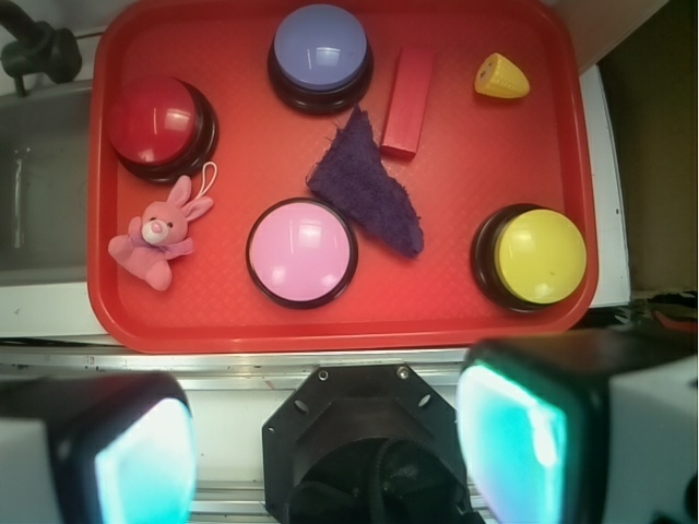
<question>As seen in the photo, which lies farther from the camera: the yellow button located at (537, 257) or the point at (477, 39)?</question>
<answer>I'd go with the point at (477, 39).</answer>
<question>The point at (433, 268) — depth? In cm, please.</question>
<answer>About 31.0 cm.</answer>
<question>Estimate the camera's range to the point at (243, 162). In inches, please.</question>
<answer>Approximately 12.4 in.</answer>
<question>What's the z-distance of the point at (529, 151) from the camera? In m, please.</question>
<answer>It's 0.317 m away.</answer>
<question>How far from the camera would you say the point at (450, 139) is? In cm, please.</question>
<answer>Looks like 31.6 cm.</answer>
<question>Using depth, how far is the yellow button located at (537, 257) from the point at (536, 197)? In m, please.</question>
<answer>roughly 0.072 m</answer>
